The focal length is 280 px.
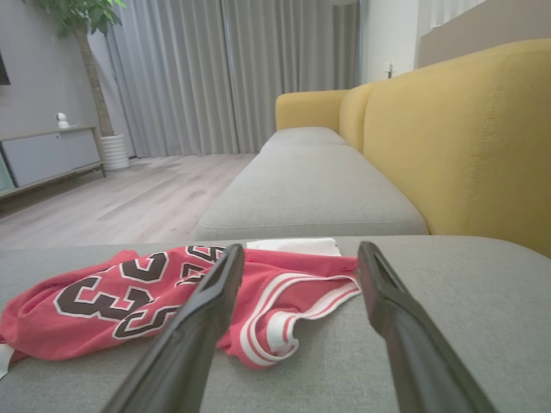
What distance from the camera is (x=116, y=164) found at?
3.260 meters

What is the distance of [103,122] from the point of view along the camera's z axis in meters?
3.178

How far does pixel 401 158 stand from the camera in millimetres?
870

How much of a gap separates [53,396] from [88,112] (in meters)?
3.747

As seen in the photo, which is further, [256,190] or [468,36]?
[468,36]

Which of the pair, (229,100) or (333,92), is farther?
(229,100)

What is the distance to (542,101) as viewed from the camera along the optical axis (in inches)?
17.43

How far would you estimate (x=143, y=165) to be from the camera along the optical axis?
3472 mm

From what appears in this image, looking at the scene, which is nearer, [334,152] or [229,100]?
[334,152]

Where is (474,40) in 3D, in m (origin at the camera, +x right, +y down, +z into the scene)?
(0.727, -0.612, 1.008)

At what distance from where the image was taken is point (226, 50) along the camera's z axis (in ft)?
11.518

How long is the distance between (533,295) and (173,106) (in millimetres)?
4073

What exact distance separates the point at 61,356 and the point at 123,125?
422.1 cm

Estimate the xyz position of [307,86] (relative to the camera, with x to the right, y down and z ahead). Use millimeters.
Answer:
(398, -1446, 3531)

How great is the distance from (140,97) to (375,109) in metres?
3.432

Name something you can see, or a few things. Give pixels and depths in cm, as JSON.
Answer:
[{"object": "striped armhole", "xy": [285, 321], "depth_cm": 21.6}]

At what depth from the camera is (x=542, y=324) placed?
23.9cm

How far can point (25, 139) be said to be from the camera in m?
2.138
